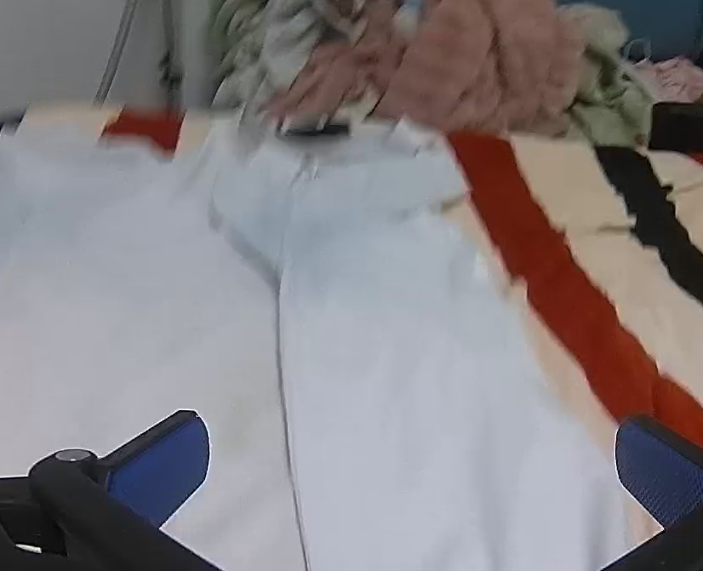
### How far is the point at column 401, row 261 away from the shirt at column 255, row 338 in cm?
Approximately 14.3 cm.

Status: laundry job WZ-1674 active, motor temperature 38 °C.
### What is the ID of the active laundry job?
WZ-1674

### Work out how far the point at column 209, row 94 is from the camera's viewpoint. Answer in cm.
Somewhere near 169.3 cm.

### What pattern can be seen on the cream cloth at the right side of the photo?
It has wide red and black stripes.

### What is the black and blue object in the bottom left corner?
A gripper finger

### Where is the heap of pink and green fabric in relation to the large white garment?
The heap is just behind the far end of the white garment.

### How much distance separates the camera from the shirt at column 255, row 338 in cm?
It's 41.8 cm away.

